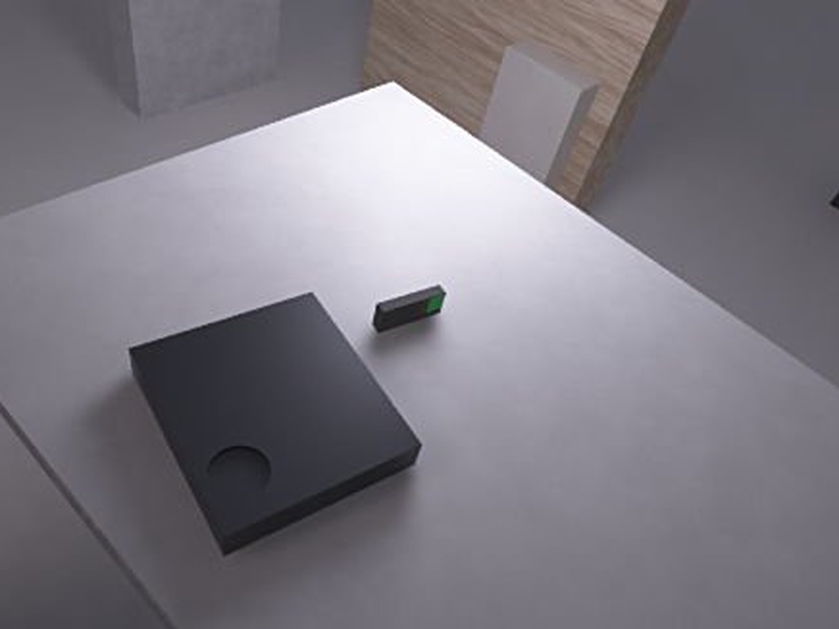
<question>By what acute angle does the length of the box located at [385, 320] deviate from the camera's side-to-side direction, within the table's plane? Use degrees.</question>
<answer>around 32°</answer>
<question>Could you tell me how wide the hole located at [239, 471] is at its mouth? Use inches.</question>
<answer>around 2 inches</answer>
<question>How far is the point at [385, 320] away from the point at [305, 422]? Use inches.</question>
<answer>around 6 inches</answer>
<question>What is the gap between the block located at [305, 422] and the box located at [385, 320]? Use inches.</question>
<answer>around 2 inches</answer>
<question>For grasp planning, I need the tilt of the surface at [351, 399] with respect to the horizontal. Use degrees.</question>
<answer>around 0°</answer>
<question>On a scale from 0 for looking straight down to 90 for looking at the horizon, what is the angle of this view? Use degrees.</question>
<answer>around 45°</answer>
